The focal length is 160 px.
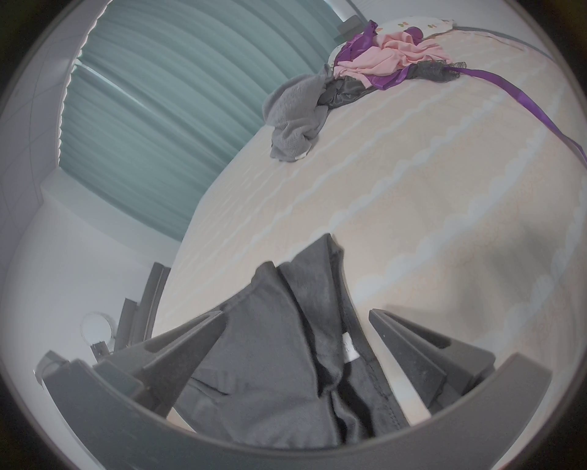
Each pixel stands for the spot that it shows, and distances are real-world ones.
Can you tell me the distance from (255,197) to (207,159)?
1.505 m

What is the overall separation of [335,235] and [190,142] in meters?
1.776

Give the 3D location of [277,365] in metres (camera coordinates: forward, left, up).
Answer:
(0.123, 0.015, -0.123)

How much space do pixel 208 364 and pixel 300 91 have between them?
0.544 m

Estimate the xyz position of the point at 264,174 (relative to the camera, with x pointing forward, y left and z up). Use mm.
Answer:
(386, 73, 154)

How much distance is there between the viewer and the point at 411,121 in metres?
0.147

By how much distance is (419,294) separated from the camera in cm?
8.5

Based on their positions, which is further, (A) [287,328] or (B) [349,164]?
(B) [349,164]

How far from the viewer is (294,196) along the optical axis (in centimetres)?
24.3

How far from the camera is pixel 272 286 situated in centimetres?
17.2

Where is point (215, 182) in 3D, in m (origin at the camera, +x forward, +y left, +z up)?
(1.162, 0.623, 0.427)

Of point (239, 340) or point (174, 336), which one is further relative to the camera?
point (239, 340)

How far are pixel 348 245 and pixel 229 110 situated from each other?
1.593m

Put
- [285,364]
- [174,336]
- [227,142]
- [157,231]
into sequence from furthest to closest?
1. [157,231]
2. [227,142]
3. [285,364]
4. [174,336]

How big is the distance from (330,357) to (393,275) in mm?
78

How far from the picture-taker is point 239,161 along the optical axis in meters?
0.820

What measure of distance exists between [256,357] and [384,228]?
18.3cm

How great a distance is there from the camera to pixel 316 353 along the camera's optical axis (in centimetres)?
10.8

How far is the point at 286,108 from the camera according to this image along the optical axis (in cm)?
26.8

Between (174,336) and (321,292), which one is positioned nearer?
(174,336)

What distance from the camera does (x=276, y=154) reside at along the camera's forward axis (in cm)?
31.6

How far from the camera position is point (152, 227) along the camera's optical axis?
196.2 centimetres

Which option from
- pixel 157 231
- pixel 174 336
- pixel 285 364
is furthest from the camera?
pixel 157 231
